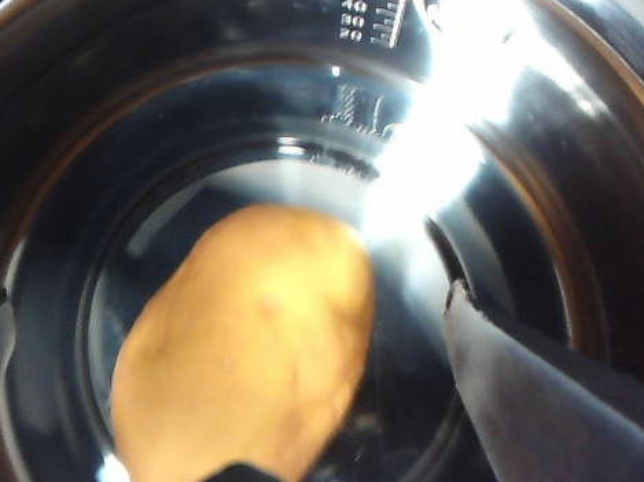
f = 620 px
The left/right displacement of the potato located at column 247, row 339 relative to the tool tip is 0.4 centimeters right.
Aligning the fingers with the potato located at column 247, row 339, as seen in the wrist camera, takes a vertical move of 1.3 centimeters down.
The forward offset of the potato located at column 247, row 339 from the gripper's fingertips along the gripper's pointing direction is 0.7 centimeters.
